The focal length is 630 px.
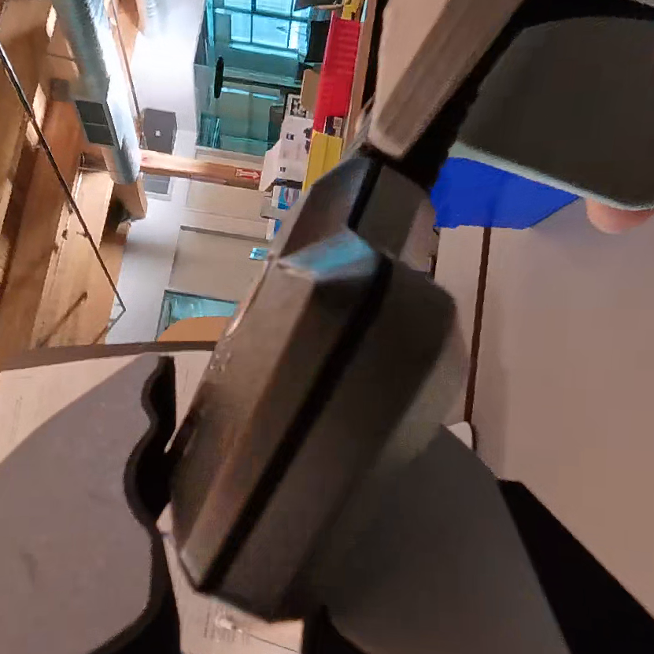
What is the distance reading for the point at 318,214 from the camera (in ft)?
0.340

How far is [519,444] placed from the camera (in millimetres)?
446

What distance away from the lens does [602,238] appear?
1.314 feet

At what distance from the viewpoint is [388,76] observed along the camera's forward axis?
10.1cm

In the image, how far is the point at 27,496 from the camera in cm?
8.1

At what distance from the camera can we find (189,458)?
84 millimetres

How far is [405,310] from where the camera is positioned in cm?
6.7

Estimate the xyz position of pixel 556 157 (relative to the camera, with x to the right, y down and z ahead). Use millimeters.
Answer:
(44, -32, 141)

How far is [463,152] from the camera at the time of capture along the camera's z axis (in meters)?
0.141

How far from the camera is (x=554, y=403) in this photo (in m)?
0.410
